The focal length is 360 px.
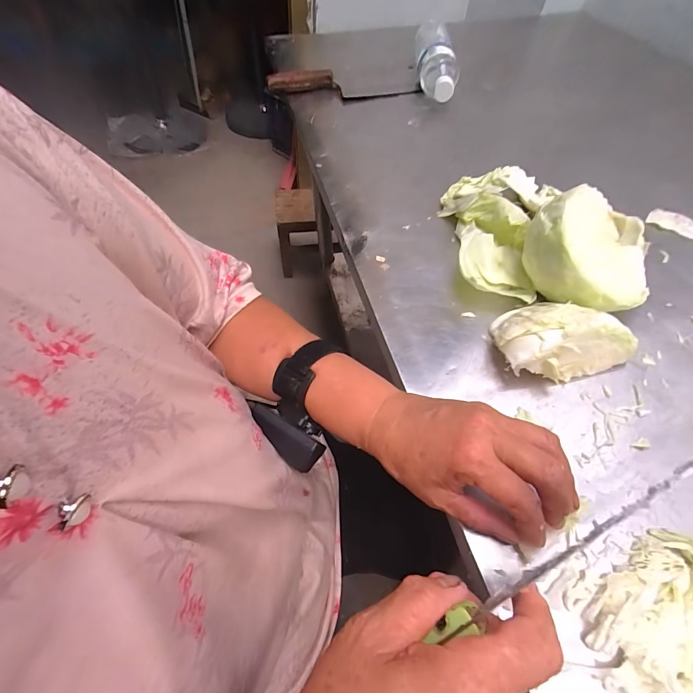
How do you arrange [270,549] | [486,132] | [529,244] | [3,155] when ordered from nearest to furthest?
1. [3,155]
2. [270,549]
3. [529,244]
4. [486,132]

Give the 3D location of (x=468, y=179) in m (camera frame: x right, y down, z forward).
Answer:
(0.161, -0.221, 0.480)

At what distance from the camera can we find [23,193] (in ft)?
0.56

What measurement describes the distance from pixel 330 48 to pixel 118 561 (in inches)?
34.94

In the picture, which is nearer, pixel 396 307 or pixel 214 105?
pixel 396 307

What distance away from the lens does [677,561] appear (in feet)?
0.78

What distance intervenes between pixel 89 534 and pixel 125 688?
73mm

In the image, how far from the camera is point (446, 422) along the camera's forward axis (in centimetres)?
24.3

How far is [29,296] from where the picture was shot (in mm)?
157

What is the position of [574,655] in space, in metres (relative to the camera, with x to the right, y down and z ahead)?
(0.140, 0.190, 0.223)

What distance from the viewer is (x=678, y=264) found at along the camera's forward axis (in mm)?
435

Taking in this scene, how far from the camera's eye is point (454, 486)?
0.796ft

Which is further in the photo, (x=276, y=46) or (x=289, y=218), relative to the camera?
(x=289, y=218)

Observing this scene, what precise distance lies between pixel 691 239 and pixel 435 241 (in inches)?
13.06

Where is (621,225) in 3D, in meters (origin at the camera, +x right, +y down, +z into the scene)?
(0.339, -0.150, 0.450)

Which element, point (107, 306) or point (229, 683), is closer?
point (107, 306)

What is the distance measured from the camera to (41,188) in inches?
7.04

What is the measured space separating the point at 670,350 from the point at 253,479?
0.41 metres

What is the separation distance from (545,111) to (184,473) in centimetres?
73.1

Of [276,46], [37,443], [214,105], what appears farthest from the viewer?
[214,105]

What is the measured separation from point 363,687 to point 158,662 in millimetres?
104

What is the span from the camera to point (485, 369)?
337mm

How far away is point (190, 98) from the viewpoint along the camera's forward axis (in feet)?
6.90
